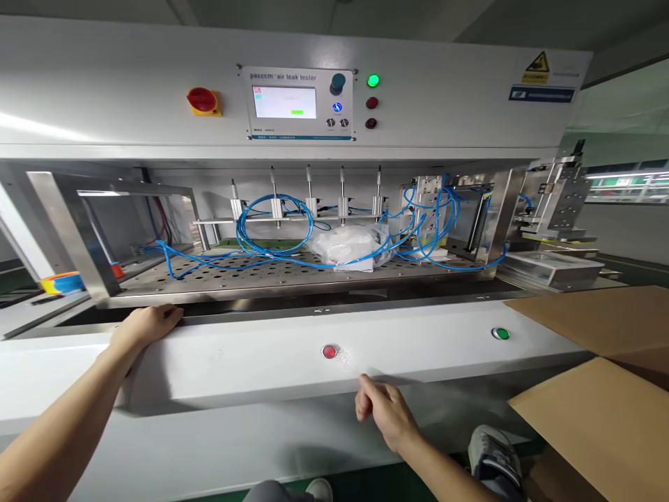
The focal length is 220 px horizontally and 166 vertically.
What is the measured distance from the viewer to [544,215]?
0.644 metres

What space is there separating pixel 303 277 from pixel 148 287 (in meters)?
0.412

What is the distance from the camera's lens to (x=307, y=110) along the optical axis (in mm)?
566

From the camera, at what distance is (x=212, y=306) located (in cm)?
103.7

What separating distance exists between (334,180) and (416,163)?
43.0 centimetres

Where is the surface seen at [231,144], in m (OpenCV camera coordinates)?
(-0.273, -0.373, 0.563)

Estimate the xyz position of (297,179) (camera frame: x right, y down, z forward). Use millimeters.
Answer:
(-167, -425, 971)

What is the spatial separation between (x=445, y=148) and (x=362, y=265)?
21.36 inches

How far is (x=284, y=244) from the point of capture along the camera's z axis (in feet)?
3.233

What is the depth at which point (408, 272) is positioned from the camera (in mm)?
663

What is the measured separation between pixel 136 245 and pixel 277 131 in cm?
95.7

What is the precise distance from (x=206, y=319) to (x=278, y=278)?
8.47 inches

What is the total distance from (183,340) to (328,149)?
692 millimetres

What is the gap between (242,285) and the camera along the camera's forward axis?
0.562m

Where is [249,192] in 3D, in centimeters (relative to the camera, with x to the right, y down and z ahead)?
(-58.5, -53.3, 147.9)

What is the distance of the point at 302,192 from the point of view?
1.043m

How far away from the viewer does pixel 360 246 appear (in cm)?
70.4

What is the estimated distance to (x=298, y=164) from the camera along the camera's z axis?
857 millimetres
